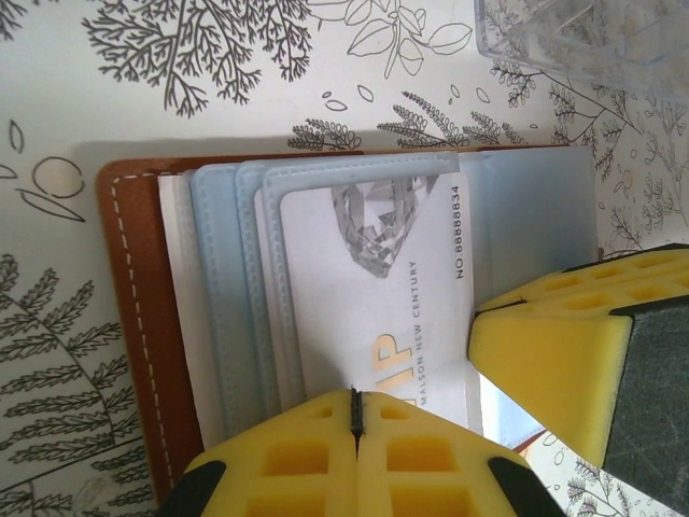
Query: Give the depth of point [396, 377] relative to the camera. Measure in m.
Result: 0.103 m
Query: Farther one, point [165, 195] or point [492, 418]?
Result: point [492, 418]
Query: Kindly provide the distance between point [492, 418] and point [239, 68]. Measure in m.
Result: 0.116 m
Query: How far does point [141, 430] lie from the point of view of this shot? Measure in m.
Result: 0.082 m
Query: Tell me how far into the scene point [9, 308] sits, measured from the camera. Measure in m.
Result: 0.070 m
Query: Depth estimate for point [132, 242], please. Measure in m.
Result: 0.077 m
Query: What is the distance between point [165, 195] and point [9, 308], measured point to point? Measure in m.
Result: 0.032 m
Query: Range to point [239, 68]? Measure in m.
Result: 0.090 m
